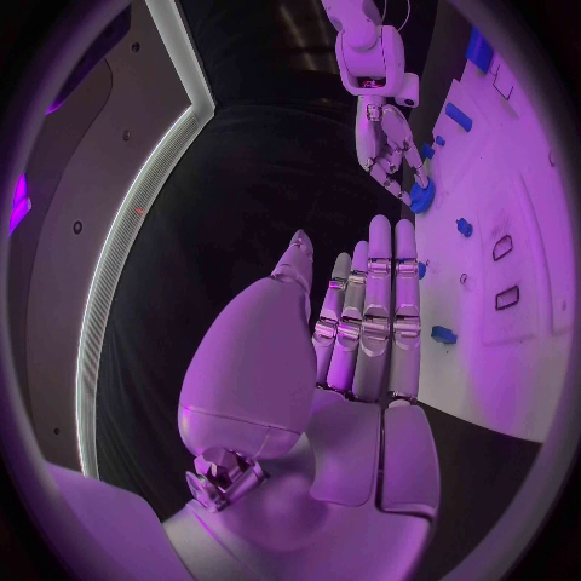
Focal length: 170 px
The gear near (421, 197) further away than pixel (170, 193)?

no

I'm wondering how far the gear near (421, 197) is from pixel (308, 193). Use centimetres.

I get 54.1 cm.

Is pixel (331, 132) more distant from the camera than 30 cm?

yes

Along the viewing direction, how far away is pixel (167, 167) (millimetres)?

843 mm from the camera.

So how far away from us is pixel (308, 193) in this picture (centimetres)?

About 68.4 cm.

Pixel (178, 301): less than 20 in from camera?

no

